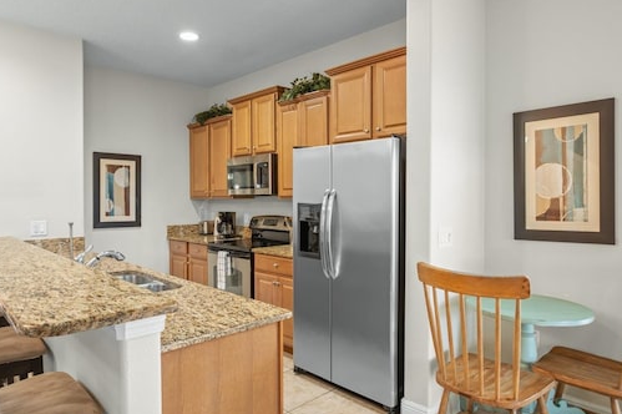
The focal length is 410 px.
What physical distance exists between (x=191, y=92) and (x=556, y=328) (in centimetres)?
462

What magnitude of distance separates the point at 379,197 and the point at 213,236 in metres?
2.89

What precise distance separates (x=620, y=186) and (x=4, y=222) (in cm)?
435

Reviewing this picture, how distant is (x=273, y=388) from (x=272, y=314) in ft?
0.93

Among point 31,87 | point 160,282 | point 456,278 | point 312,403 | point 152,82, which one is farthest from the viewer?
point 152,82

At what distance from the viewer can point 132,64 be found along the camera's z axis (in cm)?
427

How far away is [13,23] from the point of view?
3185 mm

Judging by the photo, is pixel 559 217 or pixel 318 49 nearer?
pixel 559 217

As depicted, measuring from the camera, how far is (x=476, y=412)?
8.74 ft

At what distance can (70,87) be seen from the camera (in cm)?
349

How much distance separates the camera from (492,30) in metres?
2.87

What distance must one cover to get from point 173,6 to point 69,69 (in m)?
1.25

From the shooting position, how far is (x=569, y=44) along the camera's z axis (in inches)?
101

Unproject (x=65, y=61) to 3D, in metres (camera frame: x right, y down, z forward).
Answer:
(-2.17, -1.28, 3.46)

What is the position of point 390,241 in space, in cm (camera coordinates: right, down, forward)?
(49, 21, 254)

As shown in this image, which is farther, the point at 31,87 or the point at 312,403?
the point at 31,87

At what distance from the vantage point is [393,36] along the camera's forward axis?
3.43 m

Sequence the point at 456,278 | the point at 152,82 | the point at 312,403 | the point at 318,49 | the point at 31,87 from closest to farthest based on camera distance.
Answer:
the point at 456,278
the point at 312,403
the point at 31,87
the point at 318,49
the point at 152,82

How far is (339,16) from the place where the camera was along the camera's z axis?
10.7 feet

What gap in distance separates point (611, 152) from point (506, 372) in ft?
4.57

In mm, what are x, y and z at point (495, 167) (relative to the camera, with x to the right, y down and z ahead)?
(1279, -276, 2882)

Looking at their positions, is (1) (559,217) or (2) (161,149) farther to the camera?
(2) (161,149)

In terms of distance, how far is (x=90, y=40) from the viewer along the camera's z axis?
11.7 feet
